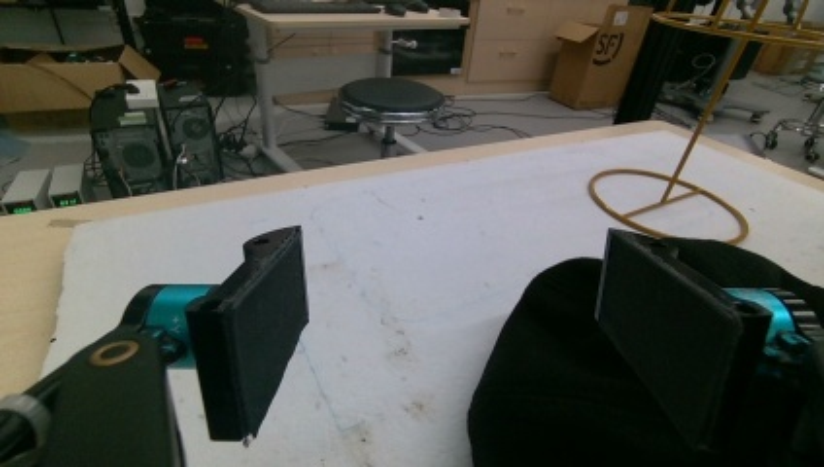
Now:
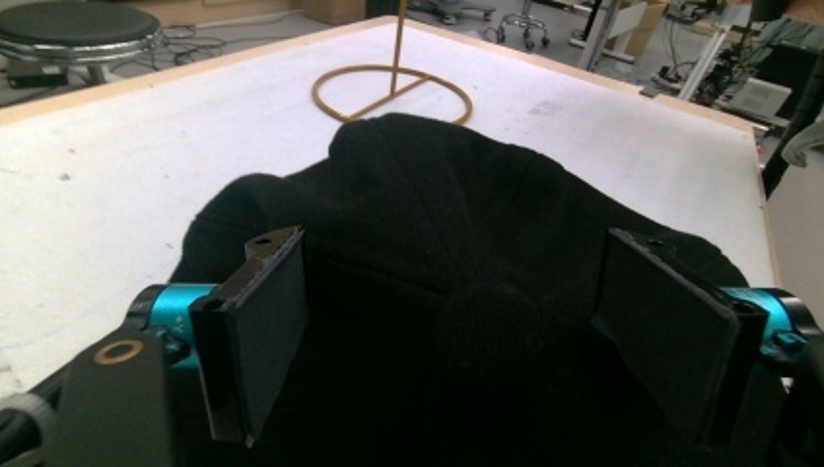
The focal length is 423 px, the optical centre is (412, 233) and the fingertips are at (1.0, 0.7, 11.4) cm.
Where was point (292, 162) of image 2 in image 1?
[572, 243]
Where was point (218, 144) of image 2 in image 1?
[516, 216]
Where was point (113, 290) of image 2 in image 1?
[454, 304]
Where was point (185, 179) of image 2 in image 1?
[494, 238]
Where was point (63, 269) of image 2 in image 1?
[424, 281]
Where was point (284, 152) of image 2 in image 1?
[565, 233]
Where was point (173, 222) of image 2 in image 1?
[489, 268]
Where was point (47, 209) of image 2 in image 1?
[413, 237]
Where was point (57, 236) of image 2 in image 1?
[420, 257]
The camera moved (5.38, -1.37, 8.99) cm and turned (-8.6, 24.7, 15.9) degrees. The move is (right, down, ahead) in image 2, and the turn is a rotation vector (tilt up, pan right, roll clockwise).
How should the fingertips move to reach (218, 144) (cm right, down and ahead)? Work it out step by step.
In image 1: (516, 216)
Lens distortion: small
With the camera's turn undone = (516, 216) rotated by (8.6, -24.7, -15.9) degrees = (315, 149)
Disparity in x = 315 - 218 = 97 px
Pixels from centre = 315 - 412 = -97 px
Depth = (focal length × move right - pixels from centre × move ahead) / disparity = (423 × 5.38 - (-97) × 8.99) / 97 = (2275.74 - (-872.03)) / 97 = 3147.77 / 97 = 32.5 cm
Right of the camera = (x - centre x) × depth / focal length = (218 - 412) × 32.5 / 423 = -14.9 cm
Down from the camera = (y - centre y) × depth / focal length = (144 - 233) × 32.5 / 423 = -6.8 cm
Offset = (right, down, depth) - fingertips = (-14.9, -6.8, 32.5) - (1.0, 0.7, 11.4) = (-15.9, -7.5, 21.1) cm
If I closed now, would that point be between the fingertips? no
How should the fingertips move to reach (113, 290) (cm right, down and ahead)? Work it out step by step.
In image 1: (454, 304)
Lens distortion: small
With the camera's turn undone = (454, 304) rotated by (8.6, -24.7, -15.9) degrees = (279, 253)
Disparity in x = 279 - 113 = 166 px
Pixels from centre = 279 - 412 = -133 px
Depth = (focal length × move right - pixels from centre × move ahead) / disparity = (423 × 5.38 - (-133) × 8.99) / 166 = (2275.74 - (-1195.67)) / 166 = 3471.41 / 166 = 20.9 cm
Right of the camera ≈ -14.9 cm
Down from the camera ≈ 2.9 cm
Offset = (right, down, depth) - fingertips = (-14.9, 2.9, 20.9) - (1.0, 0.7, 11.4) = (-15.9, 2.2, 9.5) cm
If I closed now, would that point be between the fingertips? no
